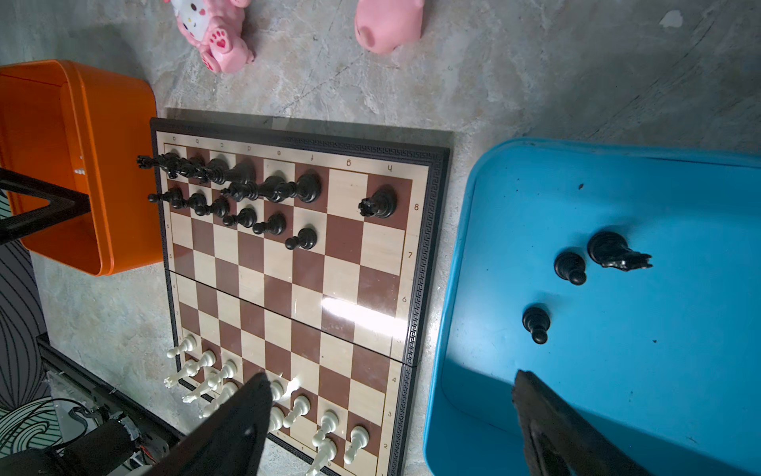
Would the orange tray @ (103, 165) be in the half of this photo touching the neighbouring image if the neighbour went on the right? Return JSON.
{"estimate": "no"}

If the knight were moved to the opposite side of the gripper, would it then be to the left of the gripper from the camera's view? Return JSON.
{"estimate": "yes"}

